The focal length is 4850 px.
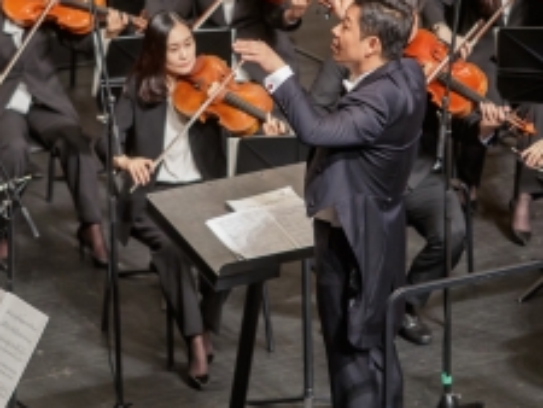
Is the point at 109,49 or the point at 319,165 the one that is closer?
the point at 319,165

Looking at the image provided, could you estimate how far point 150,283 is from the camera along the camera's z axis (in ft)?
56.7

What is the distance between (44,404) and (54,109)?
6.76 ft

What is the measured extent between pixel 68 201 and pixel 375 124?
585cm

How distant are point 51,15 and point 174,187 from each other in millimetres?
1559

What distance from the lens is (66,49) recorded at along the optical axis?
20.3m

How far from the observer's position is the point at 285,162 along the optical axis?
15.5 metres

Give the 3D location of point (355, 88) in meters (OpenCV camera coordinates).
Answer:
(0.22, -0.31, 12.82)

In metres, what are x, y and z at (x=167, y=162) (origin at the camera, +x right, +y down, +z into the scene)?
(-0.35, -0.14, 16.37)

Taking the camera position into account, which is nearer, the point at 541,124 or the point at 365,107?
the point at 365,107

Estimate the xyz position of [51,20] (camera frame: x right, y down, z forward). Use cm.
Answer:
(-79, -66, 1736)

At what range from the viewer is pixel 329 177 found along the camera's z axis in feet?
42.3

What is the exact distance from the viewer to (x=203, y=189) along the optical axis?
14.3 meters

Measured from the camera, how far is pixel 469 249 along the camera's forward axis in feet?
55.5

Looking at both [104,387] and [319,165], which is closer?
[319,165]

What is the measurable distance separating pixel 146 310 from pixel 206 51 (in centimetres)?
104

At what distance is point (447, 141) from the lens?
14.7 meters

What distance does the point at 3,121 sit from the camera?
17208 millimetres

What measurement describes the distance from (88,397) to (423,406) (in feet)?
3.64

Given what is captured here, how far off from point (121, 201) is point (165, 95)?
462 millimetres

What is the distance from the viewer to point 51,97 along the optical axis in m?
17.5
